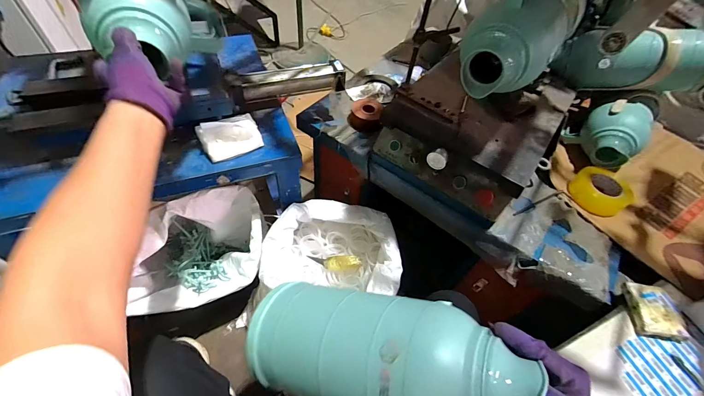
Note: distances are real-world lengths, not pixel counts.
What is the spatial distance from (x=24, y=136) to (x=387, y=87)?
0.918m

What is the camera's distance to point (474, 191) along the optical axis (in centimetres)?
71.7

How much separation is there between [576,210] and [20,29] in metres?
1.789

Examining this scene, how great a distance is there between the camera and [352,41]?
222.1cm

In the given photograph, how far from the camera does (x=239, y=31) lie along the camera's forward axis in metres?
2.118

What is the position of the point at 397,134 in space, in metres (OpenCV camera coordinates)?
(0.120, -0.165, 0.807)

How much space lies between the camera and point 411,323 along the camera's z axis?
33.3 centimetres

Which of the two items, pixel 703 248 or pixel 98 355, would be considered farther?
pixel 703 248

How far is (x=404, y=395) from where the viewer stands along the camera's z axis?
0.989 feet

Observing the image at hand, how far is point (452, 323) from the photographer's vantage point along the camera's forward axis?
33.7 centimetres

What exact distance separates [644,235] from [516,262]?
0.325 meters

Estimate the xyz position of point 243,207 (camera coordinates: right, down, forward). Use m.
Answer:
(-0.306, 0.027, 0.872)

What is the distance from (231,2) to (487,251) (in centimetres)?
234.9

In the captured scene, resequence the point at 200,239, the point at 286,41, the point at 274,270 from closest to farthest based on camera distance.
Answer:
the point at 274,270, the point at 200,239, the point at 286,41

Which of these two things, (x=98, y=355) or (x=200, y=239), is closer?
(x=98, y=355)

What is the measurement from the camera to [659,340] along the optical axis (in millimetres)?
583

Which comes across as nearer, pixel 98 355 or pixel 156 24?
pixel 98 355

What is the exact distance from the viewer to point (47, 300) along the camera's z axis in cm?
24.4

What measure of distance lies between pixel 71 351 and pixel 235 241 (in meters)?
0.842

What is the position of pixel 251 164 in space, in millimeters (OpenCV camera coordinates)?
(-231, -78, 712)

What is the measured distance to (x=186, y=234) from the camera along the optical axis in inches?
36.39

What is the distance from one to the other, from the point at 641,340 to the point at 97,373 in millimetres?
817

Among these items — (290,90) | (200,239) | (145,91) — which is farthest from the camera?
(200,239)
